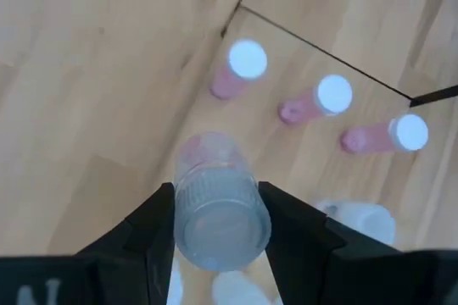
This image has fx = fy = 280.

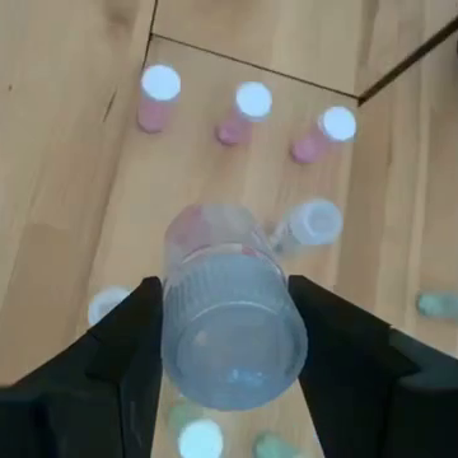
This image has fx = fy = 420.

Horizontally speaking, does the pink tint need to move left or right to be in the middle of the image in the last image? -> right
